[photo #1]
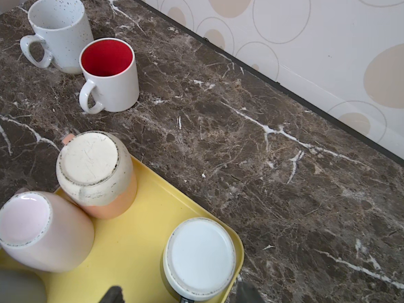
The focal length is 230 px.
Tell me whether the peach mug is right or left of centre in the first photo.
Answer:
Left.
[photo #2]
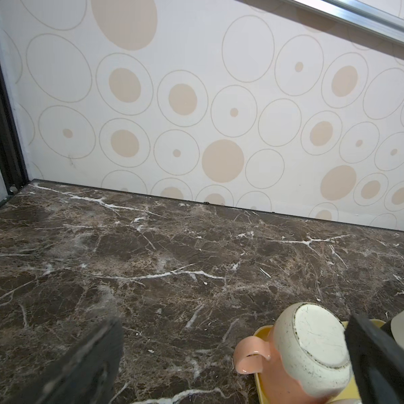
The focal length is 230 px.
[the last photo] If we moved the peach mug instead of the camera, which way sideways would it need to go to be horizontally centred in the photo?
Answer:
Left.
